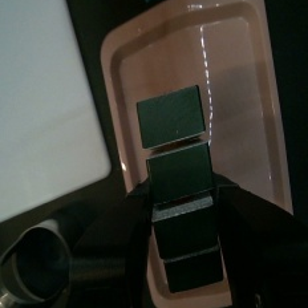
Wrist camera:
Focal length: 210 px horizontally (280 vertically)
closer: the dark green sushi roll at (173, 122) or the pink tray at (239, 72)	the dark green sushi roll
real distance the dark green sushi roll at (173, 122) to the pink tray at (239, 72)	12.2 centimetres
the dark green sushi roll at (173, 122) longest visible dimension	3.1 centimetres
